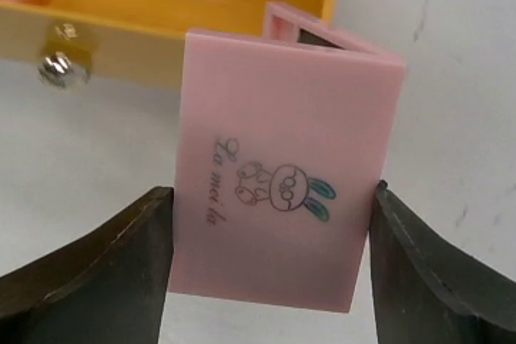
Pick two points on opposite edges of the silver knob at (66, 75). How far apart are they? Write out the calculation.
Real size ~ 1.8 cm
Endpoints: (43, 60), (80, 84)
Size in the image = sqrt((80 - 43)**2 + (84 - 60)**2) = 44 px
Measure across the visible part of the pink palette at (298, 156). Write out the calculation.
Real size ~ 5.1 cm
Endpoints: (180, 141), (382, 167)
Size in the image = sqrt((382 - 180)**2 + (167 - 141)**2) = 204 px
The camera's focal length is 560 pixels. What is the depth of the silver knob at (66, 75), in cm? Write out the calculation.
Depth = focal length * real size / size in the image = 560 * 1.8 / 44 = 22.9 cm
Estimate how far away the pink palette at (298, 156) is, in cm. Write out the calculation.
Depth = focal length * real size / size in the image = 560 * 5.1 / 204 = 14.0 cm
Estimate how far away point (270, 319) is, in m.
0.355
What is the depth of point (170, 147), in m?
0.372
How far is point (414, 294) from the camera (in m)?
0.093
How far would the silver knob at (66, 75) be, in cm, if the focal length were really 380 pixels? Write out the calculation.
Depth = focal length * real size / size in the image = 380 * 1.8 / 44 = 15.5 cm
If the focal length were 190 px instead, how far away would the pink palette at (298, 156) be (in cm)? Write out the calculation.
Depth = focal length * real size / size in the image = 190 * 5.1 / 204 = 4.7 cm
